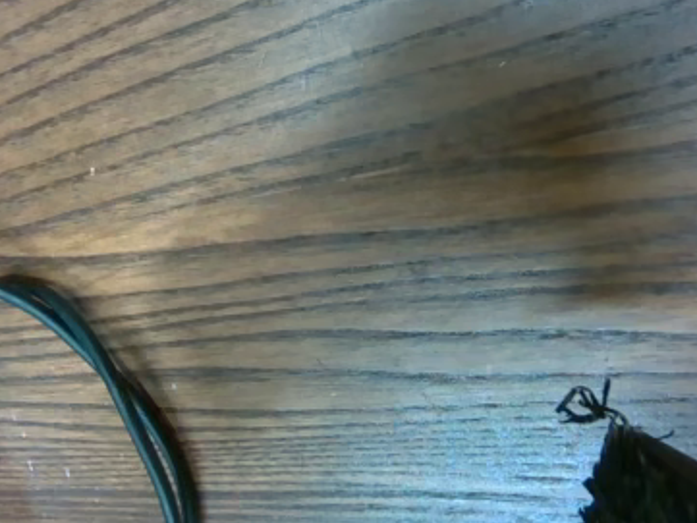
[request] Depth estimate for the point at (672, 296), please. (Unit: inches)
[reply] I'd estimate 4.8 in.
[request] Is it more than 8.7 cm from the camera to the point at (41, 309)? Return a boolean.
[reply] true
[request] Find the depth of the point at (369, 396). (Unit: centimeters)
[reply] 14.2 cm from the camera.
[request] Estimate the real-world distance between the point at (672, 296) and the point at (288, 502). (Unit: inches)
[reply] About 3.9 in, straight-line.
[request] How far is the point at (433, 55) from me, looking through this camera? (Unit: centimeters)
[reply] Estimated at 11.7 cm.
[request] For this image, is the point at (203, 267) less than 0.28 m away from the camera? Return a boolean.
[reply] true
